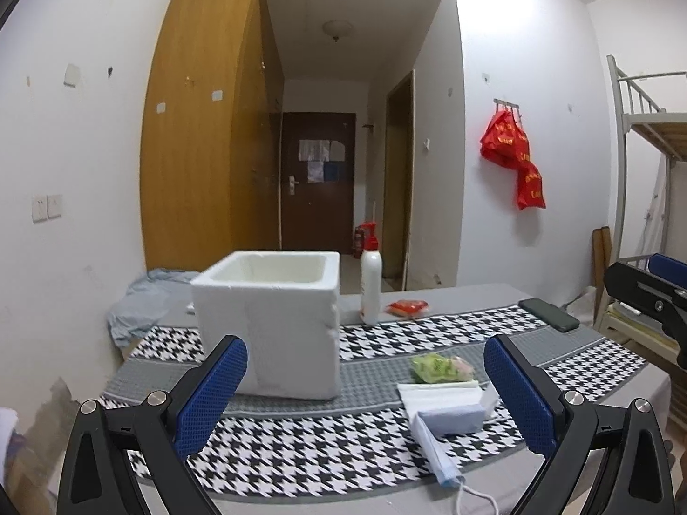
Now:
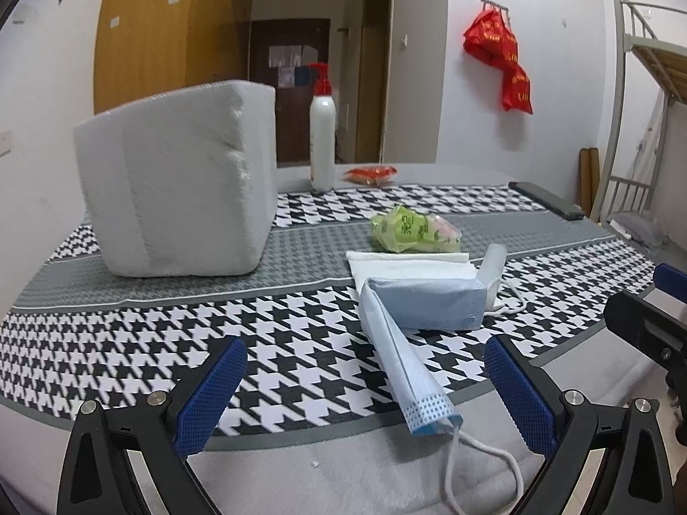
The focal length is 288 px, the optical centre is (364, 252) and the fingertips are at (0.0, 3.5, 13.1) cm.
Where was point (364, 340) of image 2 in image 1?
[412, 441]
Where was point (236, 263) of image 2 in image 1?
[325, 393]
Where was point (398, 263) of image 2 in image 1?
[432, 391]
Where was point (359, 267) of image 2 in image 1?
[406, 395]
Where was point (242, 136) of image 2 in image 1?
[336, 320]
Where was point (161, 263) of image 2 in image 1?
[267, 388]
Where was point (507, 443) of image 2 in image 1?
[491, 493]
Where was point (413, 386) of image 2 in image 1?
[441, 462]
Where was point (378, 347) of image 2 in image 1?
[421, 445]
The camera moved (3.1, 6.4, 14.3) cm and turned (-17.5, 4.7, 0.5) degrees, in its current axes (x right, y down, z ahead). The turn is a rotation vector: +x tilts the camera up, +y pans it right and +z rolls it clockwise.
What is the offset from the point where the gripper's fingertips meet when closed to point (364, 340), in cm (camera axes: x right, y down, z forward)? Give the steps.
Same point in image 1: (412, 441)
Lens distortion: too large to triangulate
Estimated depth ≈ 18.5 cm
Right of the camera = (x - centre x) × depth / focal length = (364 - 364) × 18.5 / 288 = 0.0 cm
Down from the camera = (y - centre y) × depth / focal length = (340 - 252) × 18.5 / 288 = 5.7 cm
Offset = (right, down, depth) - fingertips = (0.0, 5.7, 18.5) - (0.0, 3.5, 13.1) = (0.0, 2.2, 5.4) cm
Between the fingers? no
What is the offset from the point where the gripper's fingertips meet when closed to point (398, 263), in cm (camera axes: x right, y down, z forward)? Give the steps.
Same point in image 1: (432, 391)
Lens distortion: too large to triangulate
Estimated depth ≈ 25.5 cm
Right of the camera = (x - centre x) × depth / focal length = (398 - 364) × 25.5 / 288 = 3.0 cm
Down from the camera = (y - centre y) × depth / focal length = (263 - 252) × 25.5 / 288 = 1.0 cm
Offset = (right, down, depth) - fingertips = (3.0, 1.0, 25.5) - (0.0, 3.5, 13.1) = (3.0, -2.5, 12.4) cm
Between the fingers? no
